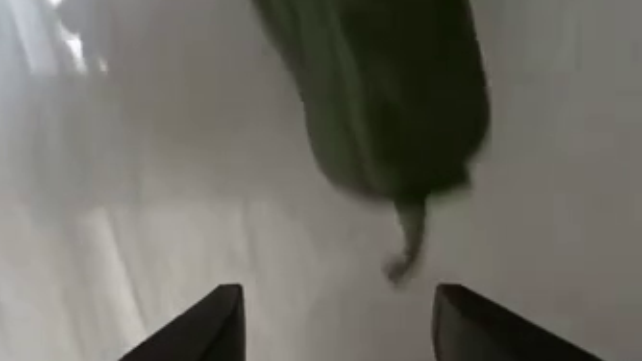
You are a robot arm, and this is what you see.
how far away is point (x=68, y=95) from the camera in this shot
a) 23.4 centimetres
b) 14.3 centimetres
b
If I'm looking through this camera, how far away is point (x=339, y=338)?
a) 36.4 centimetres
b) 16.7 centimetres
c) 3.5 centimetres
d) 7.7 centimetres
b
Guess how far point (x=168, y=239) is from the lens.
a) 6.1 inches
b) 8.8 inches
a
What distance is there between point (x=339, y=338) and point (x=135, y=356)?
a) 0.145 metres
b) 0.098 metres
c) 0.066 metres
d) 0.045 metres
b
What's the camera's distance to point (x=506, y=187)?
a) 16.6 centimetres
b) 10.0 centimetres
a
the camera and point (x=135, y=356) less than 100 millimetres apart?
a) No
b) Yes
b
